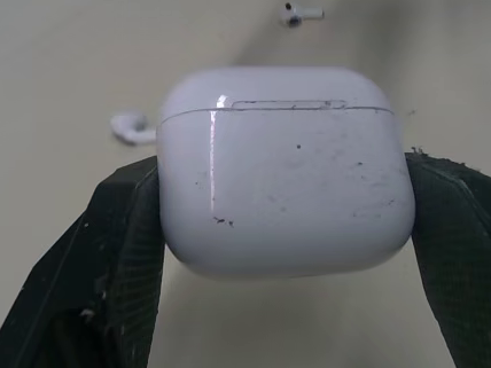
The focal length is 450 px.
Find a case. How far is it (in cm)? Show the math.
Position in the image: (281, 171)
Edge pixels: (159, 177), (406, 164)
Apparent span = sqrt((406 - 159)**2 + (177 - 164)**2) = 247 px
Actual span ~ 4.7 cm
Depth = focal length * actual span / apparent span = 450 * 4.7 / 247 = 8.6 cm
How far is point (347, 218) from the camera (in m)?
0.08
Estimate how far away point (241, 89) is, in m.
0.09
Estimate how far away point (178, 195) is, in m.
0.08
